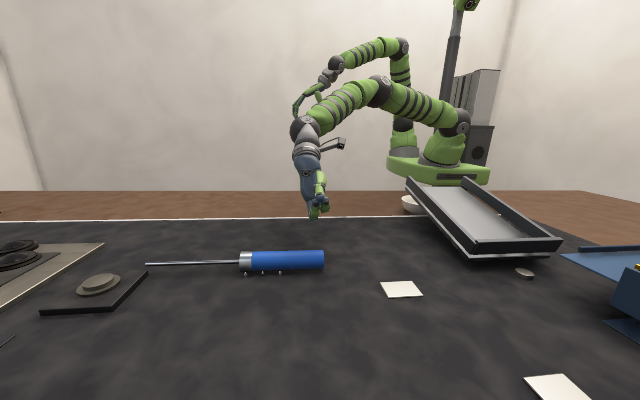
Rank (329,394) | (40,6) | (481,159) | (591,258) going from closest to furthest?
1. (329,394)
2. (591,258)
3. (481,159)
4. (40,6)

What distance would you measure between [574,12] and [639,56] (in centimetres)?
48.2

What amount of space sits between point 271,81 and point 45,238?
1.514 m

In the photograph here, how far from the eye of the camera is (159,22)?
153.2 centimetres

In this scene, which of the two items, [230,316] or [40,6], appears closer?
[230,316]

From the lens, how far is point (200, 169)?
181.7 centimetres

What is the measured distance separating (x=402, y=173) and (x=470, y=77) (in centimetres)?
53.6

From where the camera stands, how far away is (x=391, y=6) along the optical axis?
165.8cm

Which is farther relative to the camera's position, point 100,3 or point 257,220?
point 100,3

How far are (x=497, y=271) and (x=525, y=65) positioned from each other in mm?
1953

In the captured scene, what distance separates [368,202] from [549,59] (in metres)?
1.667

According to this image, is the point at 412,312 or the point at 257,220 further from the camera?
the point at 257,220

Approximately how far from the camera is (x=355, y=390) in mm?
243

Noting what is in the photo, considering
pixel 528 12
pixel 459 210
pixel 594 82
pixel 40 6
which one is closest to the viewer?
pixel 459 210

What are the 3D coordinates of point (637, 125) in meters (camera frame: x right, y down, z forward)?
(1.502, -0.352, 1.135)

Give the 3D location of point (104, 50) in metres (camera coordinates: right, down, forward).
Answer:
(-1.383, -0.959, 1.540)

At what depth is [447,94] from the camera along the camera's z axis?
1.157 metres

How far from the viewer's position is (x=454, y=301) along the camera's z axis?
37.6cm

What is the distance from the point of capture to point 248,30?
1.600 metres

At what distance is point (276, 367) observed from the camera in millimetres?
264

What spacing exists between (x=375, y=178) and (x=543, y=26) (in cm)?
143.5

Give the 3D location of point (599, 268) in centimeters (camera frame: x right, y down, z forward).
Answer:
(41.6, 10.2, 35.7)

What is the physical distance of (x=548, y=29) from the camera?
1.523 metres
